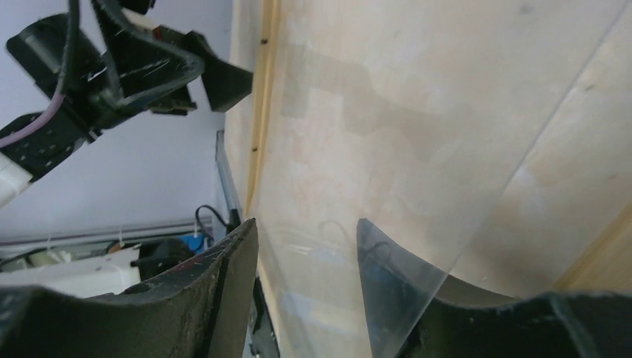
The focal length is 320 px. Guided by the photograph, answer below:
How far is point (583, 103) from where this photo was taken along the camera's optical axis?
8.8 cm

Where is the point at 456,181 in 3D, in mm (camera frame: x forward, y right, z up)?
(129, 56, 0)

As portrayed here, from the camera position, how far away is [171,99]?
13.56 inches

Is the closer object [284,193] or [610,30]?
[610,30]

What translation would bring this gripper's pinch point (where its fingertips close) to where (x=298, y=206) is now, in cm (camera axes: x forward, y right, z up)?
(14.3, -1.2, -0.3)

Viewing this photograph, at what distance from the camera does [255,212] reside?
436 millimetres

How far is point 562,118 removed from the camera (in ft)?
0.304

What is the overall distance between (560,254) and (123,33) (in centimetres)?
34.2

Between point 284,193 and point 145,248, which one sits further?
point 145,248

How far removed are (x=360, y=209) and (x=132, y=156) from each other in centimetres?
61.7

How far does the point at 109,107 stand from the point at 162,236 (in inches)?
20.66

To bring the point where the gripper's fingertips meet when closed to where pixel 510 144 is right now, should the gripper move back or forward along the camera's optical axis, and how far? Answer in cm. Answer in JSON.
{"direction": "back", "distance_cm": 4.1}

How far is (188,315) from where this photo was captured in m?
0.061

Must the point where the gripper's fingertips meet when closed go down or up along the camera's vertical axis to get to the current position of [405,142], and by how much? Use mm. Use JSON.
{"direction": "up", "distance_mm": 39}

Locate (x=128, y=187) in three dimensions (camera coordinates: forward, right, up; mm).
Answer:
(704, -413, -14)

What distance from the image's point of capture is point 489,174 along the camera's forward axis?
116 mm

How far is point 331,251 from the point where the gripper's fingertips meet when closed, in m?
0.095

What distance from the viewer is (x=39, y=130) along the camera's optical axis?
33.3cm

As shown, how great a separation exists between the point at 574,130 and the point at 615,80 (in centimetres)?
1.5

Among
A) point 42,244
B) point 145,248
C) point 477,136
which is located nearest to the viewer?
point 477,136

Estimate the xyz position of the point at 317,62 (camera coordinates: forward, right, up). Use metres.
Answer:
(0.235, 0.001, 0.087)

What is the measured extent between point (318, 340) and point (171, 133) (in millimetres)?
538

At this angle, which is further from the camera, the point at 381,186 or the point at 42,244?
the point at 42,244

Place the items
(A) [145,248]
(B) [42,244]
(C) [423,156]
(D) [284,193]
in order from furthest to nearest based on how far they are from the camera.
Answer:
(B) [42,244] > (A) [145,248] > (D) [284,193] > (C) [423,156]

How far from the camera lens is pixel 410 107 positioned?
0.151 m

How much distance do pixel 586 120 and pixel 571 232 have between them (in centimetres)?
3.2

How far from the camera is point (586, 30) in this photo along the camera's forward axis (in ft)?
0.282
